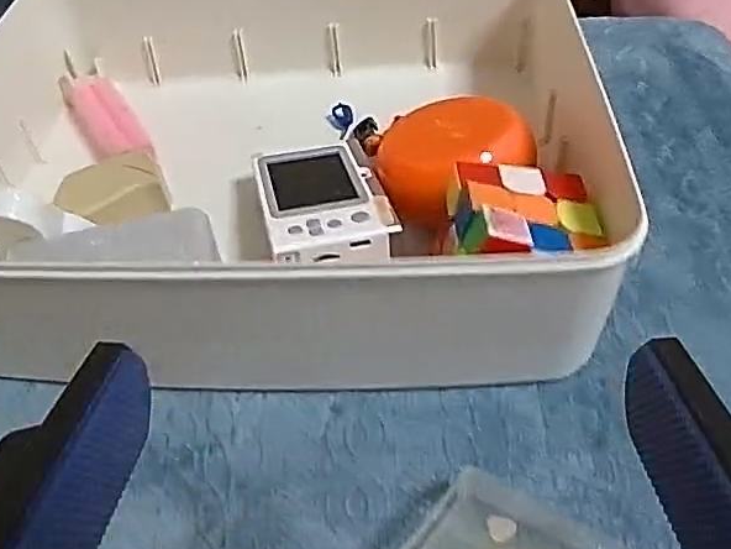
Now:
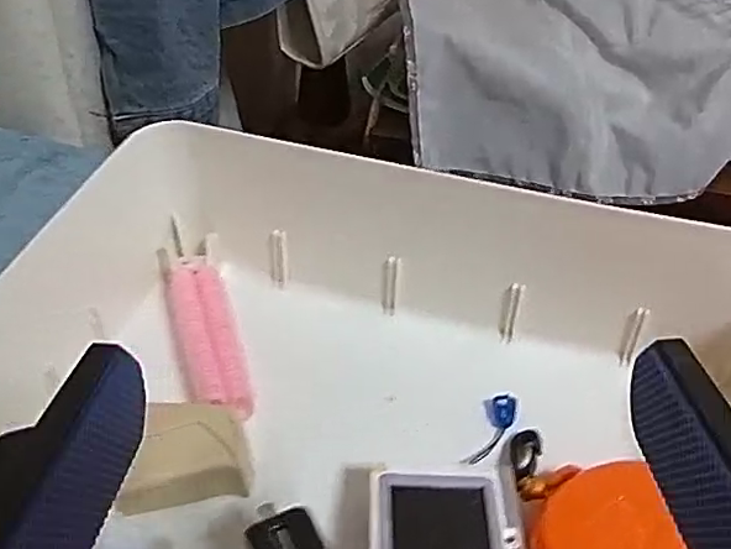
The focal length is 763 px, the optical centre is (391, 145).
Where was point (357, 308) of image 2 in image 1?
[219, 82]
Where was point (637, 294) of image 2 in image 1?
[425, 6]
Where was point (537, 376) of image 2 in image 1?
[364, 86]
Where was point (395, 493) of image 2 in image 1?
[272, 167]
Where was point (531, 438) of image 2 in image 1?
[367, 123]
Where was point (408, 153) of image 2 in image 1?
hidden
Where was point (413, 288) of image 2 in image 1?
[257, 54]
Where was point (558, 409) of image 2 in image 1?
[387, 107]
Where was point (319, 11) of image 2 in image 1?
out of view
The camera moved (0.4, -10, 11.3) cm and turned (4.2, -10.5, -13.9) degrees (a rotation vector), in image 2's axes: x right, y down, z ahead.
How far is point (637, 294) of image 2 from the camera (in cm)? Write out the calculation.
Same point in image 1: (425, 6)
Lens distortion: too large to triangulate
Depth ~ 32.5 cm
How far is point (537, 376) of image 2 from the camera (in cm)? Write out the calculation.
Same point in image 1: (364, 86)
Lens distortion: too large to triangulate
Depth ~ 34.0 cm
